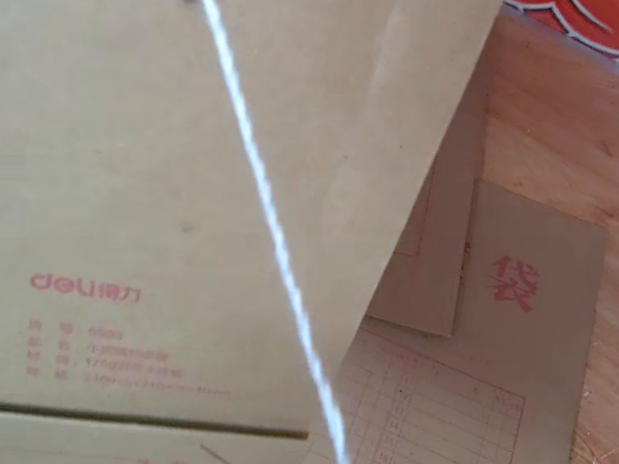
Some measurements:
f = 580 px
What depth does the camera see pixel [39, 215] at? 14.1 cm.
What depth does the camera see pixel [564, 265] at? 43.9 cm.
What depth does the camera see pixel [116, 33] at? 11.8 cm.
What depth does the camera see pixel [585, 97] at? 51.9 cm.
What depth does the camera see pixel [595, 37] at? 56.1 cm.
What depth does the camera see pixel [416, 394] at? 40.1 cm.
